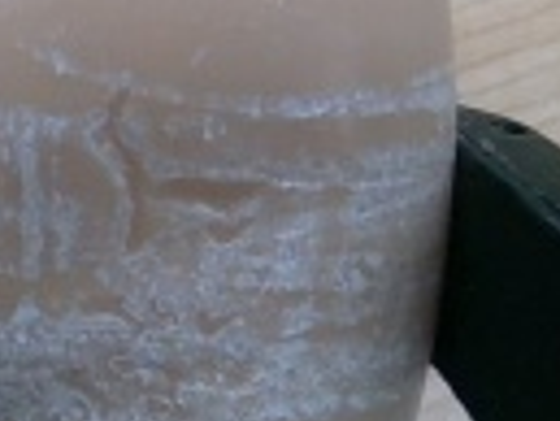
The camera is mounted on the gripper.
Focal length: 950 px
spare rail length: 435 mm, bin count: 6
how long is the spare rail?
435 mm
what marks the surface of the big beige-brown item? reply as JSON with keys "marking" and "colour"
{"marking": "irregular streaks and patches", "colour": "whitish"}
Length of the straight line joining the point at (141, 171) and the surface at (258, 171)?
about 0.9 centimetres
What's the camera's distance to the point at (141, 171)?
about 6.9 centimetres
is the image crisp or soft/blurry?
soft and blurry
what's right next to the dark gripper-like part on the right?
a beige-brown object
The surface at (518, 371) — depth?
about 8.3 centimetres
